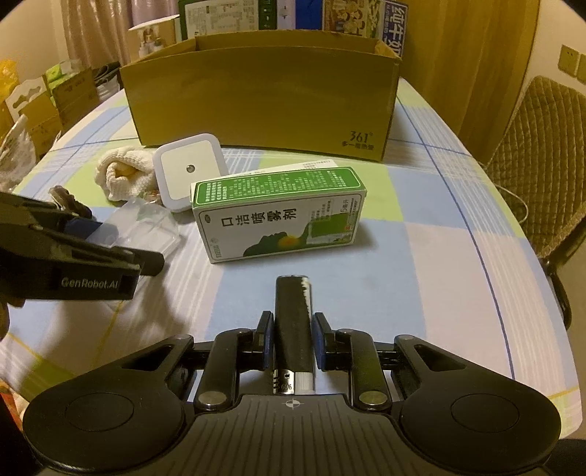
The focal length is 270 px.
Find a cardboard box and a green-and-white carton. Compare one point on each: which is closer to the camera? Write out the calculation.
Cardboard box: pixel (310, 91), depth ≈ 24.7 cm
Green-and-white carton: pixel (292, 210), depth ≈ 17.9 cm
Depths: 17.9 < 24.7
Closer to the camera: green-and-white carton
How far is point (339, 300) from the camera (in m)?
0.185
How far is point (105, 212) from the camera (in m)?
0.246
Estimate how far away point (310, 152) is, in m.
0.311
